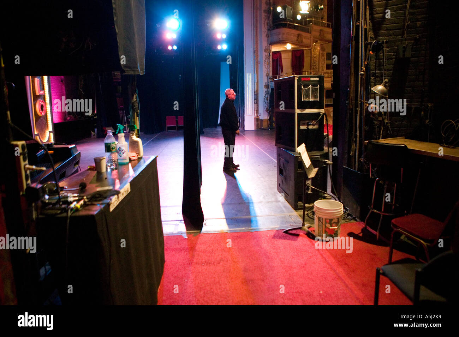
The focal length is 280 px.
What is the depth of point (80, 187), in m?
1.669
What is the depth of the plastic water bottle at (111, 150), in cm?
234.8
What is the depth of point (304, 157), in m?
3.293
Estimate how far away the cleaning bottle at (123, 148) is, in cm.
235.9
